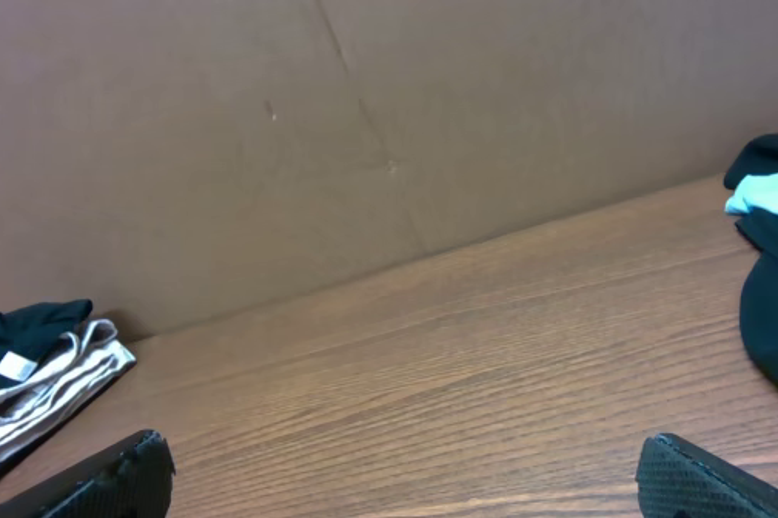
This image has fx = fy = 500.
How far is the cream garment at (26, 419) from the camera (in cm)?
57.8
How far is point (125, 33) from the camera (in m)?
0.529
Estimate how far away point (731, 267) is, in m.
0.407
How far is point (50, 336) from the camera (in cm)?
63.6
